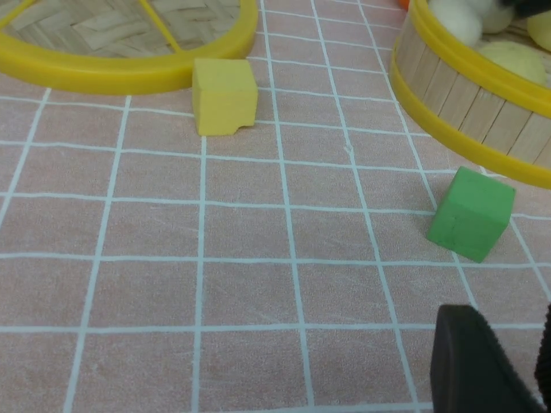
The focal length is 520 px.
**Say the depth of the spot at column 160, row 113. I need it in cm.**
The camera is 36.2 cm from the spot at column 160, row 113.

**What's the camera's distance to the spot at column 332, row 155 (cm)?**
36.6 cm or so.

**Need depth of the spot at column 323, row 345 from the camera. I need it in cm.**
I'd say 25.9 cm.

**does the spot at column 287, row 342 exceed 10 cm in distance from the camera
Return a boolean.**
True

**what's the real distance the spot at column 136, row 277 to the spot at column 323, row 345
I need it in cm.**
Straight line: 10.0 cm.

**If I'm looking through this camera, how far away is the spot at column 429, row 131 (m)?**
The spot at column 429, row 131 sits about 0.398 m away.

